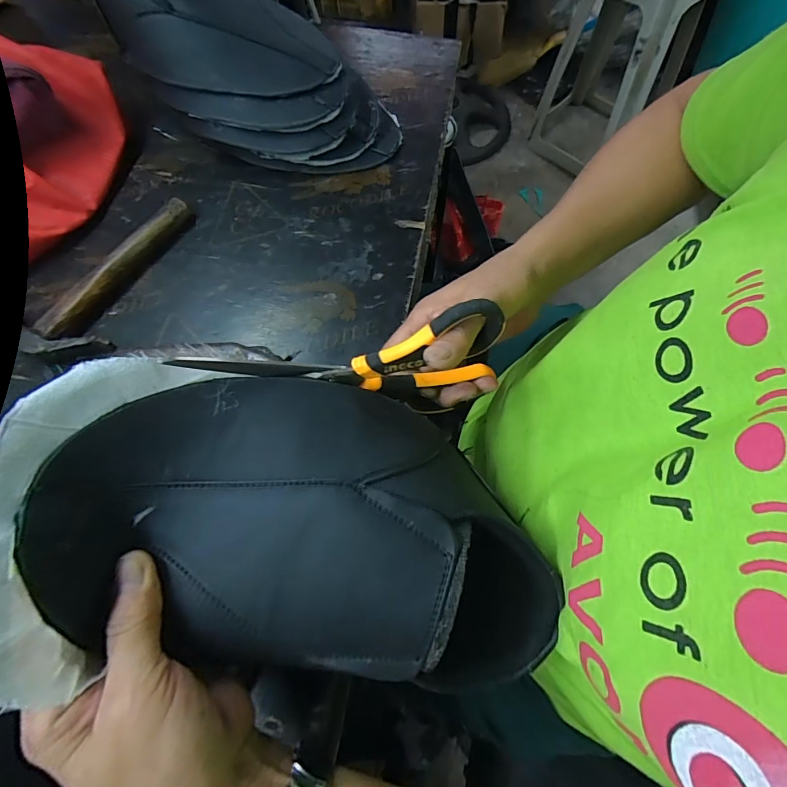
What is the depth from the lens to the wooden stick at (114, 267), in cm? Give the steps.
Edges: (45, 341), (193, 210)
Physical size across the line of sight ≈ 18.3 cm
Size in pixels = √((193 − 45)² + (341 − 210)²) = 198 px
Focal length ≈ 430 px
Distance from the camera = focal length × physical size ÷ size in pixels = 430 × 18.3 ÷ 198 = 39.7 cm
